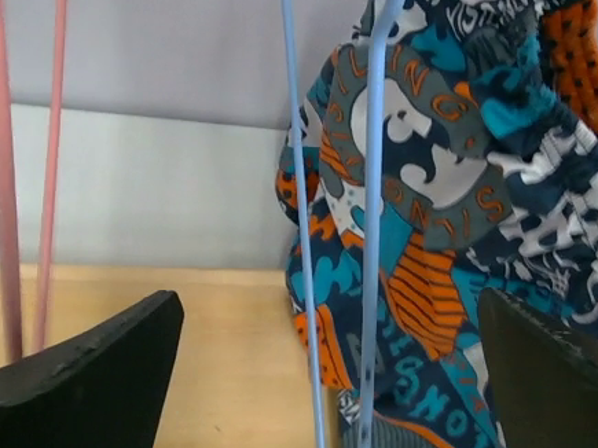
Quick check: fingertips to the print shorts at pixel <495, 209>, along the approach axis, how far? Roughly is fine. -> It's 11 centimetres.
what sideways move puts the gripper in line with the print shorts at pixel <495, 209>? Roughly is fine. -> 8 centimetres right, approximately.
